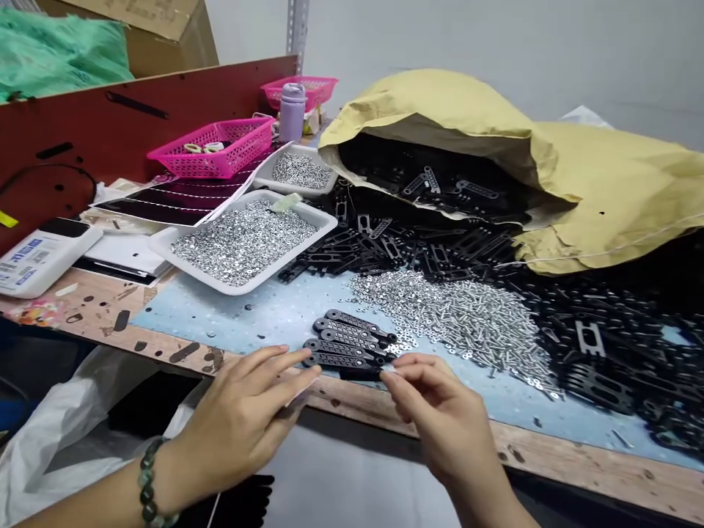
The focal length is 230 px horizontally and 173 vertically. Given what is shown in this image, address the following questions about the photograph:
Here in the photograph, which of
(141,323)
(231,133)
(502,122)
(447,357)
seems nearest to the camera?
(141,323)

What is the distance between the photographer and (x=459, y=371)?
0.335 m

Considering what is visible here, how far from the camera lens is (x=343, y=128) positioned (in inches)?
15.06

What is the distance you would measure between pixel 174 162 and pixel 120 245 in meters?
0.242

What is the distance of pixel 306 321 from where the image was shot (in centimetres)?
31.5

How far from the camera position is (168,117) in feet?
1.267

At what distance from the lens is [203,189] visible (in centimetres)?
45.6

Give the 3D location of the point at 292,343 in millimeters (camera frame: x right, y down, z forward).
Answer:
(-78, 136, 288)

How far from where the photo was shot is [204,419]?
0.161 m

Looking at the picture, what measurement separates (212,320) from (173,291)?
86 millimetres

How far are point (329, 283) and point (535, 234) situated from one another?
1.268ft

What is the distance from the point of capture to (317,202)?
448mm

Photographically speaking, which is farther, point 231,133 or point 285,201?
point 231,133

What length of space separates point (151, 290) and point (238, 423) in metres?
0.254

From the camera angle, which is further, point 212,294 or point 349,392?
point 212,294

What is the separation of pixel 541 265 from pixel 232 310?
0.490m

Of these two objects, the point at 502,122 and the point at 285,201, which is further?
the point at 502,122

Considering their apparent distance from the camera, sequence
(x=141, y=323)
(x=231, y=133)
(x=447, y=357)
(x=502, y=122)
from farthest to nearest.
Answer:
(x=231, y=133)
(x=502, y=122)
(x=447, y=357)
(x=141, y=323)

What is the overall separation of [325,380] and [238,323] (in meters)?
0.142

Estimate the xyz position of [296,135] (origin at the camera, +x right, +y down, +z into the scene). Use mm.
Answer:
(-171, -511, 671)

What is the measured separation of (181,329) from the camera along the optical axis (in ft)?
0.834

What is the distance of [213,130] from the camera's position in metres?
0.497

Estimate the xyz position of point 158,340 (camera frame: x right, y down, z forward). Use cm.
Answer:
(-23.4, 12.5, 23.8)
